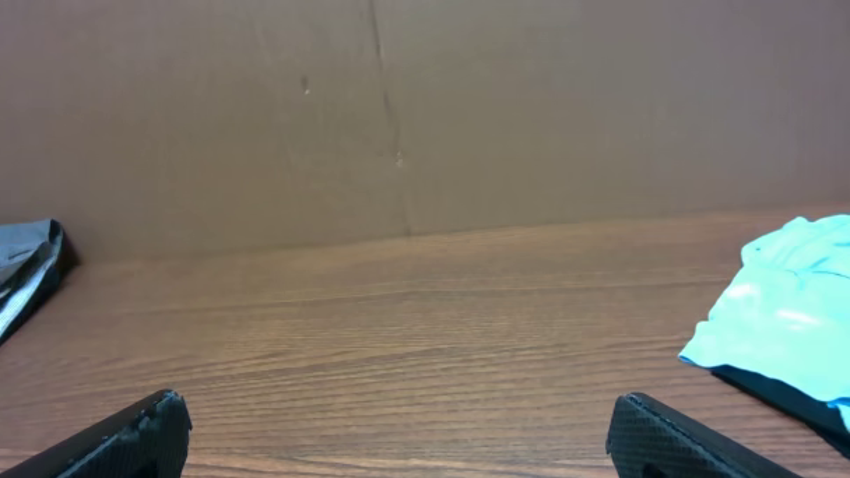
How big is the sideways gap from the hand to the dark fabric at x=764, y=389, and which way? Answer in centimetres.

right 24.3 centimetres

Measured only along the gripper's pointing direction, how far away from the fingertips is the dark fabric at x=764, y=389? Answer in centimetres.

16.4 centimetres

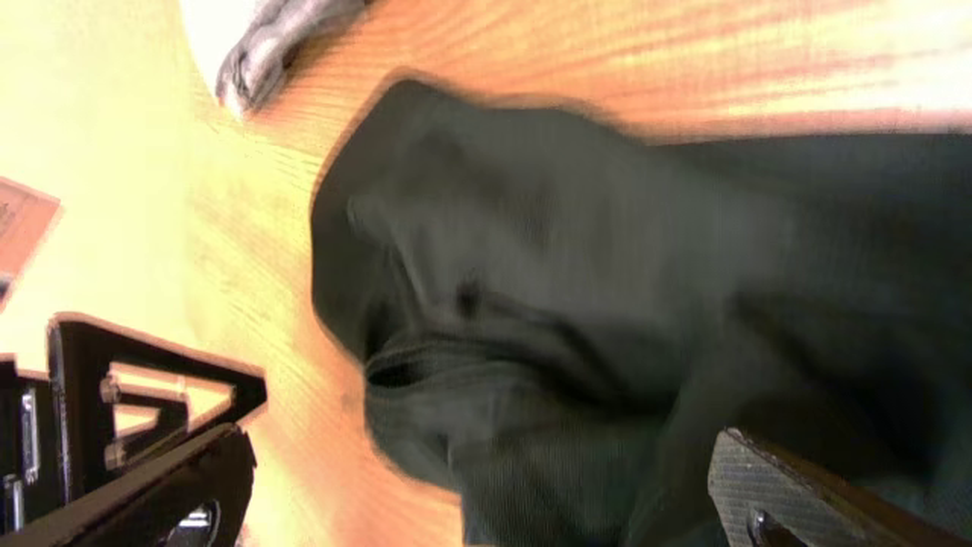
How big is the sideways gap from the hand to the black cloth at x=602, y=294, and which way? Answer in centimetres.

right 4.1 centimetres

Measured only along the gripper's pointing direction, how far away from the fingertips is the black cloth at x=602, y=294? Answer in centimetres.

7.9 centimetres

